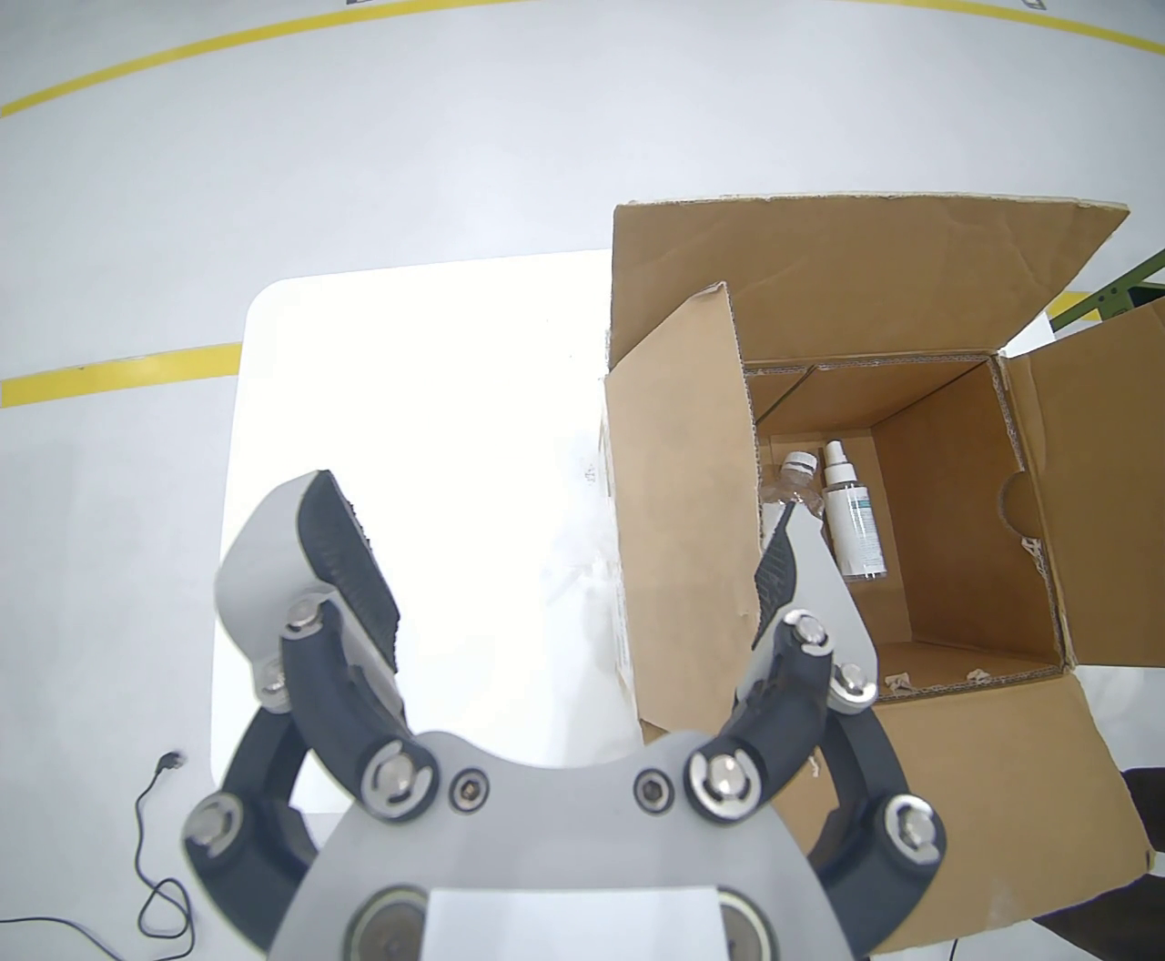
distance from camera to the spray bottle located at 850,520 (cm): 41.4
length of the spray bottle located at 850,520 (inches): 5.4
